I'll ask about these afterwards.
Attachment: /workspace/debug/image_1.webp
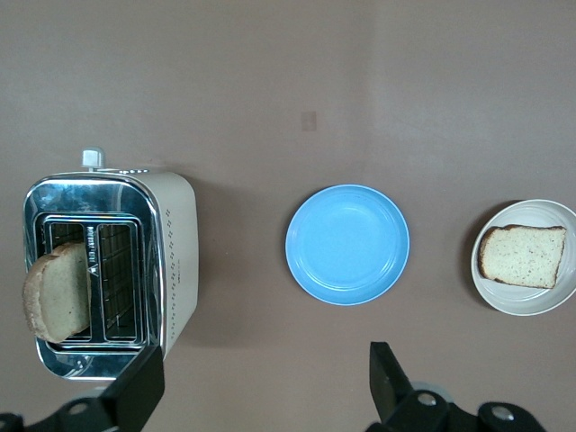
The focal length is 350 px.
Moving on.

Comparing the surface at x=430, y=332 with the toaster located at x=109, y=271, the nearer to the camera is the toaster located at x=109, y=271.
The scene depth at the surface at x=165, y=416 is 62.3 cm.
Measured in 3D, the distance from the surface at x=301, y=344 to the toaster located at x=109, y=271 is 34.3 cm.
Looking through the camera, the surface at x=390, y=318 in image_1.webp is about 60.2 cm away.
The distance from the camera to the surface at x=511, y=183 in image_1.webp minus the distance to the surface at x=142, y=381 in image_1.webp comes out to 44.0 cm.
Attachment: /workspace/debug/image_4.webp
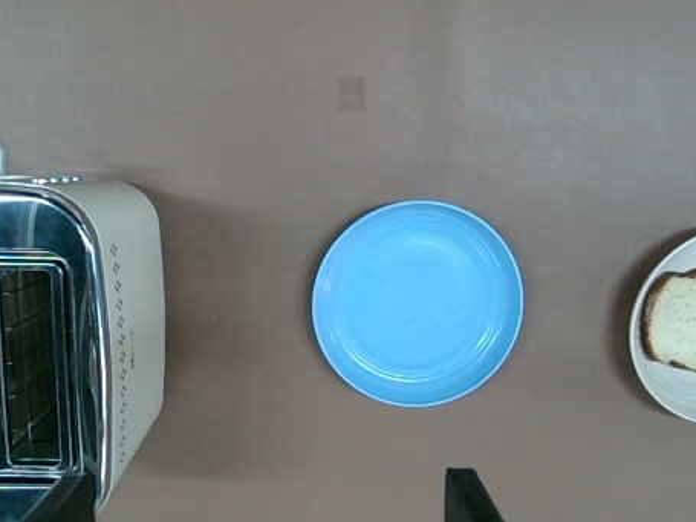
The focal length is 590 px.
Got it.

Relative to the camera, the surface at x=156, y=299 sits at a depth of 52.0 cm.
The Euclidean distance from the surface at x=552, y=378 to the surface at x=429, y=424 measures 13.2 cm.
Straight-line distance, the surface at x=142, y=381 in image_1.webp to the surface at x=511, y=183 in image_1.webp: 61.9 cm.
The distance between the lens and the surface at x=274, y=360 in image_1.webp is 61.0 cm.
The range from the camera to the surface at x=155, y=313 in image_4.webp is 51.4 cm.
